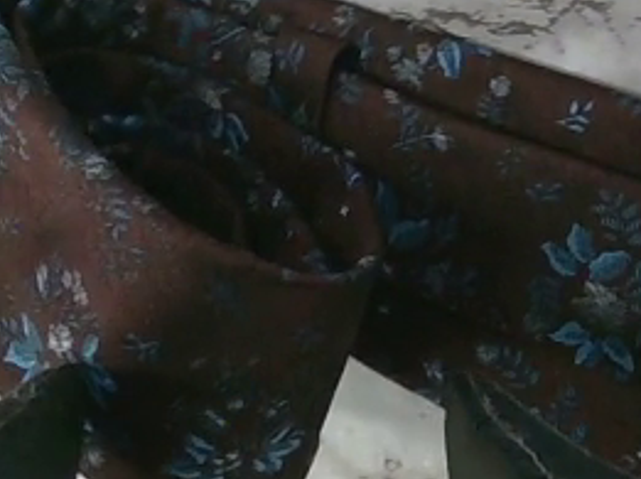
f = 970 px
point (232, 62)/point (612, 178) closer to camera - Point (612, 178).
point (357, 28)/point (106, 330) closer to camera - Point (106, 330).
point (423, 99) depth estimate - 16.4 centimetres.
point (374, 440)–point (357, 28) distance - 8.5 centimetres.
